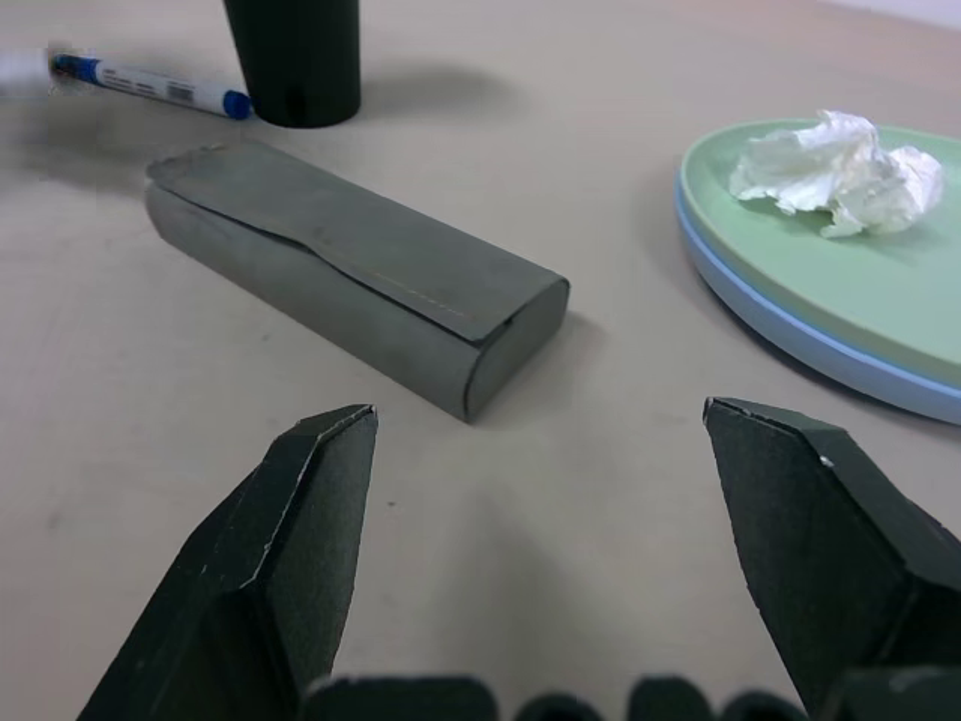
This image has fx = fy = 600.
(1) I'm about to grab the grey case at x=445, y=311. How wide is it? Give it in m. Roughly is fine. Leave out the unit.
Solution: 0.05
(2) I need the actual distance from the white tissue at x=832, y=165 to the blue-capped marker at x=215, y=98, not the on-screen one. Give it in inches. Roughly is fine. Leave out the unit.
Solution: 11
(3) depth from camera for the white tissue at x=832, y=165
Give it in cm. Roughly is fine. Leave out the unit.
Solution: 22
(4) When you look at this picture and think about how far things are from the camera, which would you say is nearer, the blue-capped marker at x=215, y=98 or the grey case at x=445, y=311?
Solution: grey case
